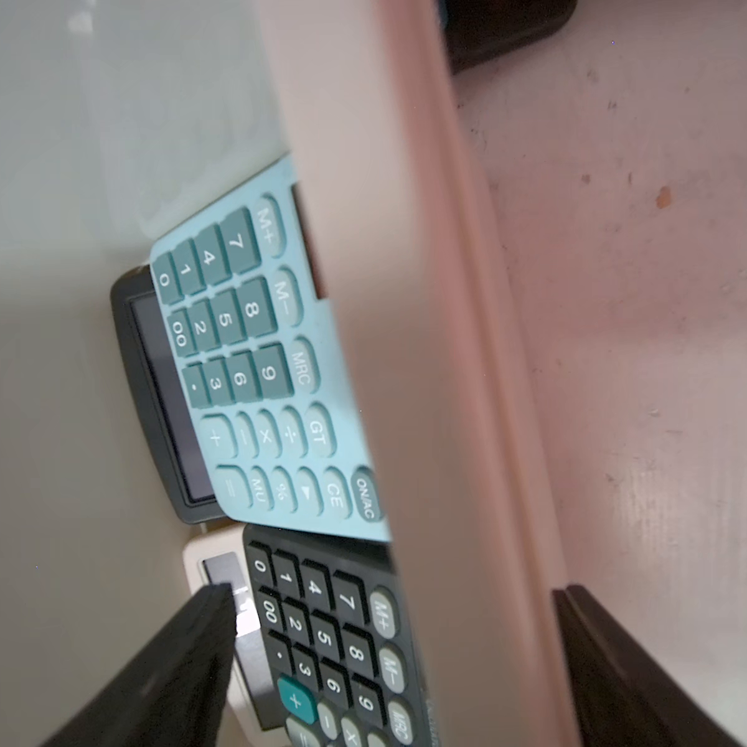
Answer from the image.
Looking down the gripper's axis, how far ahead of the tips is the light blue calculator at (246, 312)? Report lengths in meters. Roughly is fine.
0.09 meters forward.
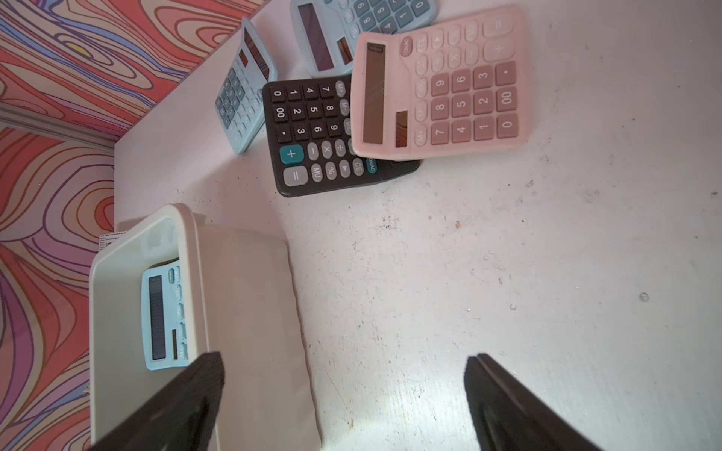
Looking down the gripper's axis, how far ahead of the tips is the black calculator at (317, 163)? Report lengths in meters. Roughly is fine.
0.19 meters forward.
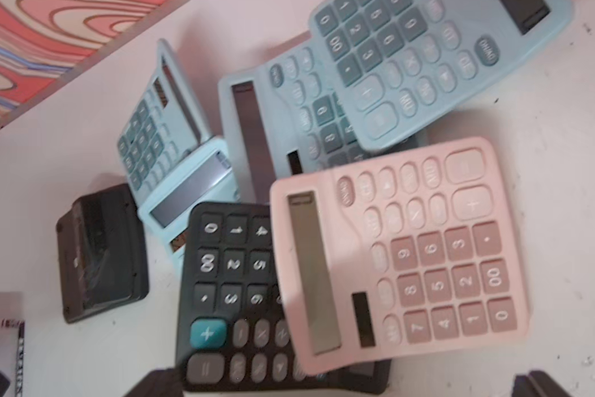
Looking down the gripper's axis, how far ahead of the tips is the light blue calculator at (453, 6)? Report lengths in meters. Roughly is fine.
0.20 meters forward.
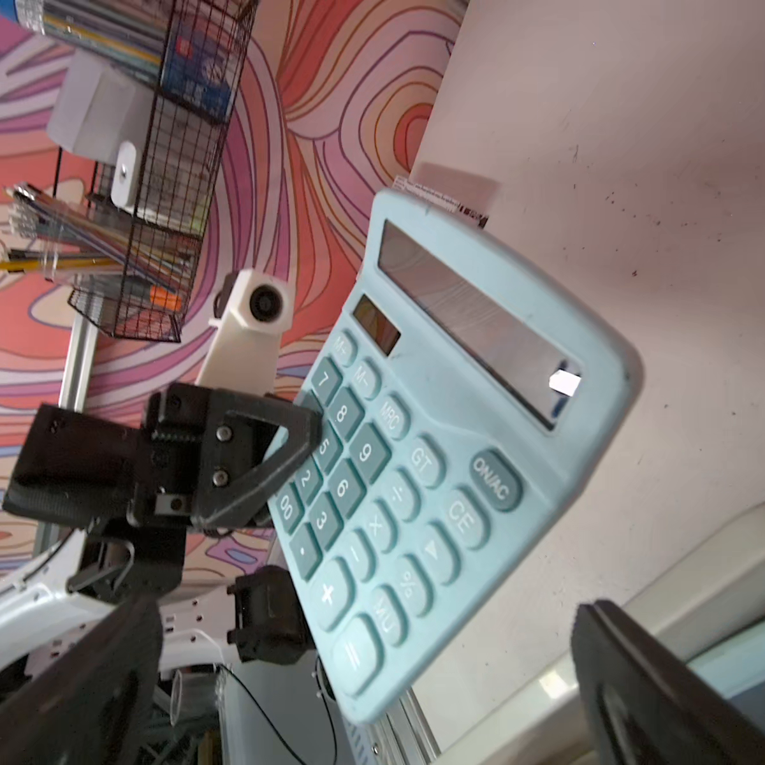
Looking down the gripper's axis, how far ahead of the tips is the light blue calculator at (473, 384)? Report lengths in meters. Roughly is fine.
0.06 meters forward.
